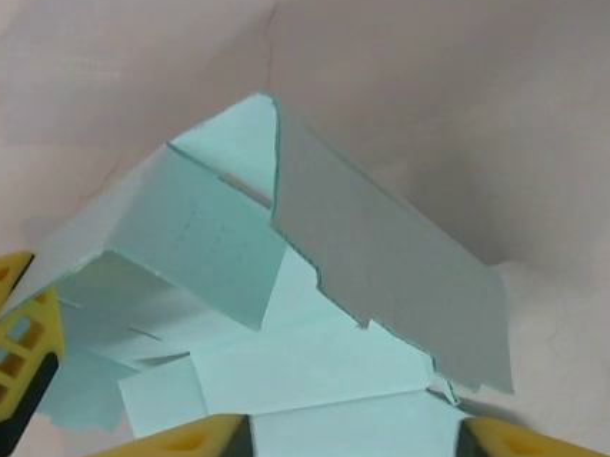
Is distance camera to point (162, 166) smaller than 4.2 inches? No.
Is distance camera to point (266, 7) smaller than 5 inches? No.
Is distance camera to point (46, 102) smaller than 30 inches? Yes.
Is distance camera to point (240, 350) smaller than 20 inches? Yes.
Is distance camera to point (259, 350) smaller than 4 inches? No.
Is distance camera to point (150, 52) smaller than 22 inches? Yes.
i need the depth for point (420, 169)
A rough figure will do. ~8 inches.
